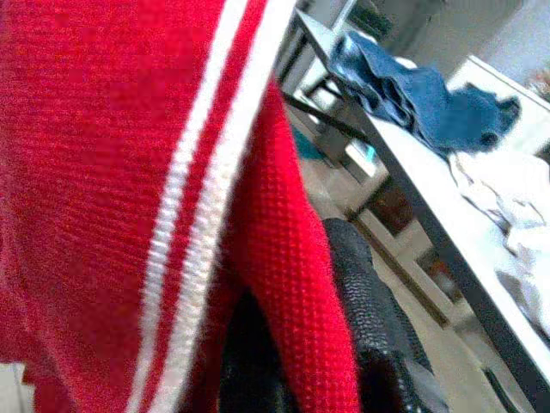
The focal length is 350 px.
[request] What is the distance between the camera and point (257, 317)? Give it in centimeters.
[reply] Around 6.1 cm.
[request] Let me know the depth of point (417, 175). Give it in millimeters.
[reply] Around 413 mm.
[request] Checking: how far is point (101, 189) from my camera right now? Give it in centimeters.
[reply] Around 6.0 cm.
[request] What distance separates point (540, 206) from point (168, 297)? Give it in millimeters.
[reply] Around 492 mm.
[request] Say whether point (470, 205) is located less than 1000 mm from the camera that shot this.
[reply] Yes.
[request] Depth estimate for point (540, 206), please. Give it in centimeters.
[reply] Around 41.6 cm.
